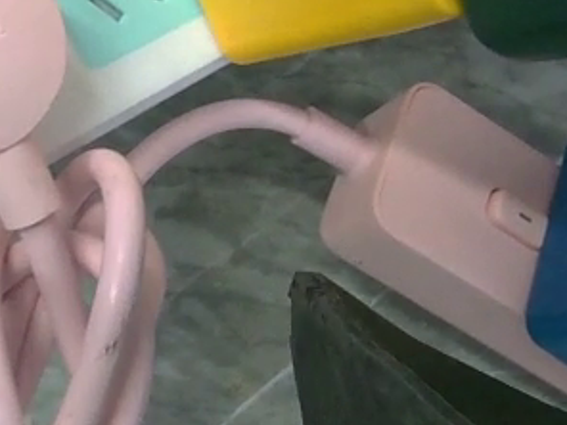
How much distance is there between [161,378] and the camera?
260 millimetres

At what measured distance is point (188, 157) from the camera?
262mm

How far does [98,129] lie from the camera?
0.518 ft

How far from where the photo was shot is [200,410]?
262 millimetres

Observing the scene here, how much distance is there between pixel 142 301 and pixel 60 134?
37 millimetres

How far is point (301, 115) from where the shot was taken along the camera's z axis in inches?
8.16

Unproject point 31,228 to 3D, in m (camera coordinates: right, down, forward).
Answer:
(-0.044, 0.003, 0.139)

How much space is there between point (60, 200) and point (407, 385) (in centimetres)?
7.2

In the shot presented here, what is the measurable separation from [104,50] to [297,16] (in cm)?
3.8

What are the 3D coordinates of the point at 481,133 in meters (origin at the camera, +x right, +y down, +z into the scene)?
(0.047, -0.020, 0.218)

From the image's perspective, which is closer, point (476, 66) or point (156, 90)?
point (156, 90)

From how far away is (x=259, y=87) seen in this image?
0.876 ft

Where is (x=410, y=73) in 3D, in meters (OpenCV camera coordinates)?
(0.039, -0.045, 0.276)

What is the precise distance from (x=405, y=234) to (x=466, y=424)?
0.377ft

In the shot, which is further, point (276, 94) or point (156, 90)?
point (276, 94)

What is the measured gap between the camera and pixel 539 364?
222 mm

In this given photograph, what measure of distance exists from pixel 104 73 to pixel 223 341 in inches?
4.99

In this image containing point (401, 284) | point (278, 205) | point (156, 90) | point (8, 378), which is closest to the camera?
point (8, 378)

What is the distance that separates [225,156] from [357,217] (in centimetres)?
7.4

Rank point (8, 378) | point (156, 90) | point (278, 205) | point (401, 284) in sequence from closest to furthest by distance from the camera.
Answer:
point (8, 378), point (156, 90), point (401, 284), point (278, 205)

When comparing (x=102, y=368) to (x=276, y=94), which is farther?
(x=276, y=94)

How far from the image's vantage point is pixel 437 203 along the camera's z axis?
0.21 m

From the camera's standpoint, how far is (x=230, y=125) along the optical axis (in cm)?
20.3
